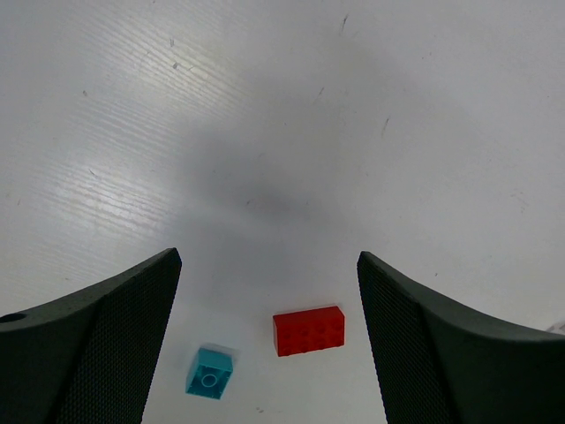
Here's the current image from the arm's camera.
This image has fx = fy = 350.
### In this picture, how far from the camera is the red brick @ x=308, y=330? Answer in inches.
12.1 in

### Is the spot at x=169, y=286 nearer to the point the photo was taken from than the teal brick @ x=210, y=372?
yes

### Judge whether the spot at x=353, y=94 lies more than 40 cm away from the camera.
no

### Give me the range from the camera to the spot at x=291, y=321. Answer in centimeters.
30.6 cm

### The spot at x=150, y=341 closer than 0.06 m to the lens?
no

